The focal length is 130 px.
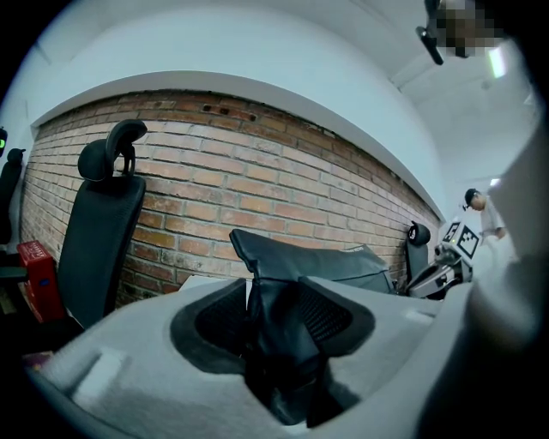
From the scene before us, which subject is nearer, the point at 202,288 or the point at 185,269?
the point at 202,288

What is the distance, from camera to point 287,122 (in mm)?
487

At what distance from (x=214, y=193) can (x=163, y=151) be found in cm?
26.2

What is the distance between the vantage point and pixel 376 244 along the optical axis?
627mm

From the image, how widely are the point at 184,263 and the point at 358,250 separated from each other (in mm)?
492

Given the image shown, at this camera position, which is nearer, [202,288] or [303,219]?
[202,288]

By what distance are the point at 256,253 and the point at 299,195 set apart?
16.66 inches

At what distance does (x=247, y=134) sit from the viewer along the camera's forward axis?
44.1cm

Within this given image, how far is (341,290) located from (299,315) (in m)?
0.049

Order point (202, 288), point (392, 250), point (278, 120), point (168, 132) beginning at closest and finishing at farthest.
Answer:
point (202, 288), point (168, 132), point (278, 120), point (392, 250)

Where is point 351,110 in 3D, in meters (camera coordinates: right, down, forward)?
(0.320, -0.447, 0.396)

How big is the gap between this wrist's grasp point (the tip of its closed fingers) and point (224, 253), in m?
0.356

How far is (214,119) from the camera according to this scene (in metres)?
0.404

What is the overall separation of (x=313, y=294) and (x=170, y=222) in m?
0.471

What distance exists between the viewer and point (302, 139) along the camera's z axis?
0.505m

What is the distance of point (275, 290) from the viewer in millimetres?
89

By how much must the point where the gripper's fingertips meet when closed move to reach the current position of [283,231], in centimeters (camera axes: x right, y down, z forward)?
(2.7, -0.4, 36.3)

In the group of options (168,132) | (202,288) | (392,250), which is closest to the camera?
(202,288)

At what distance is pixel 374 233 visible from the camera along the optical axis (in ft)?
2.042

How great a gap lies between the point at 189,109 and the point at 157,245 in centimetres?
53.7

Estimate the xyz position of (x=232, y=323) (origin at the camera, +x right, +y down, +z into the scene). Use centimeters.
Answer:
(-2.9, 7.4, 7.3)

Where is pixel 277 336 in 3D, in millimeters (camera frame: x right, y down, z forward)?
(3, 86, 74)

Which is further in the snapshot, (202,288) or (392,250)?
(392,250)

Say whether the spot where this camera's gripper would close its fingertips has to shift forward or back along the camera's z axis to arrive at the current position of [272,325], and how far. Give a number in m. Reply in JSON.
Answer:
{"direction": "back", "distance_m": 0.033}

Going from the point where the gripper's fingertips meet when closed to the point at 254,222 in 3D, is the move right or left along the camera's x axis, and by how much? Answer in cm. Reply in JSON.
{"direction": "left", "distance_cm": 7.6}

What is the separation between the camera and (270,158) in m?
0.465

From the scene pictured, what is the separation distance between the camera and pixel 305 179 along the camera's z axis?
0.503 m
